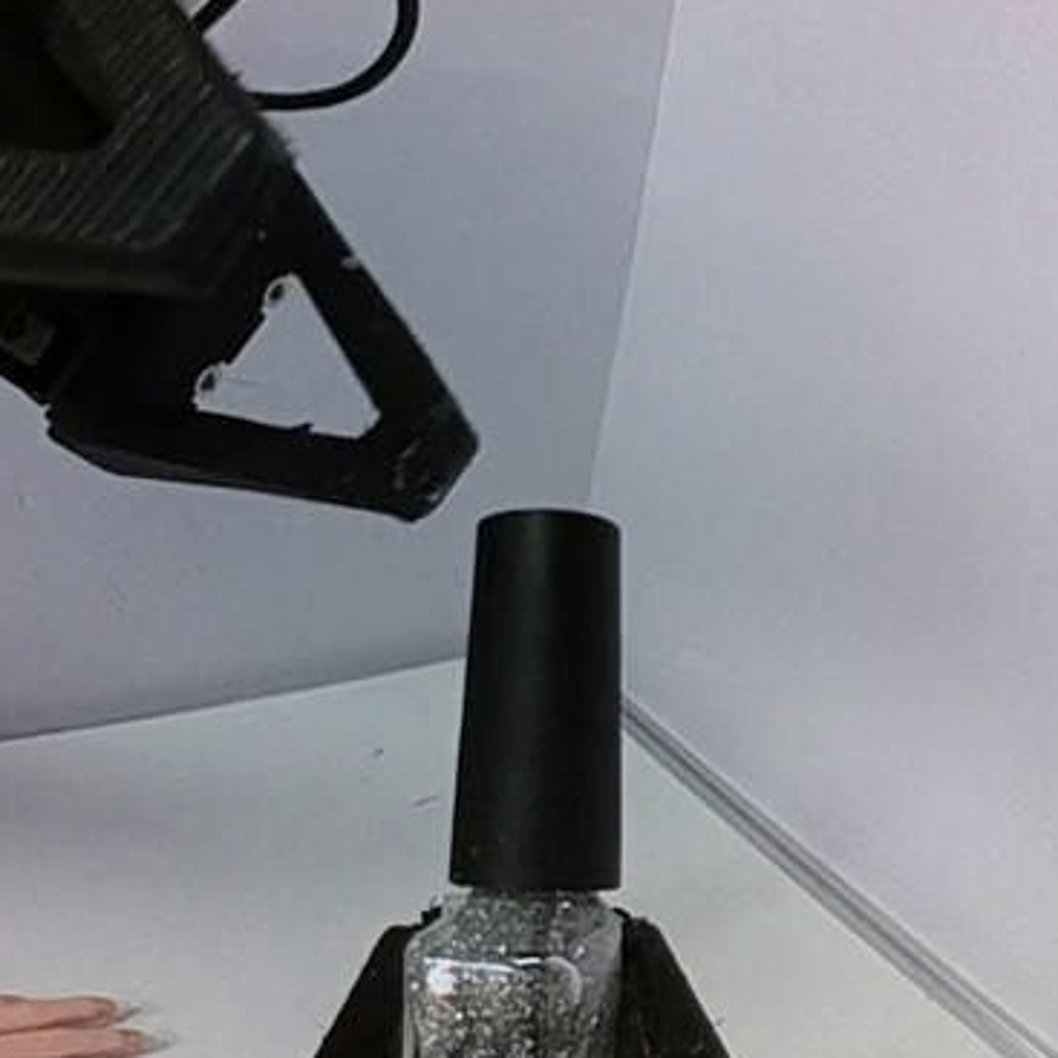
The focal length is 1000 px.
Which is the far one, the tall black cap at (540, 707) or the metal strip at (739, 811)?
the metal strip
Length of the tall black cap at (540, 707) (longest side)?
around 35 mm
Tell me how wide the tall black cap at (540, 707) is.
around 14 mm
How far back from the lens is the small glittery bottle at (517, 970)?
around 74 mm
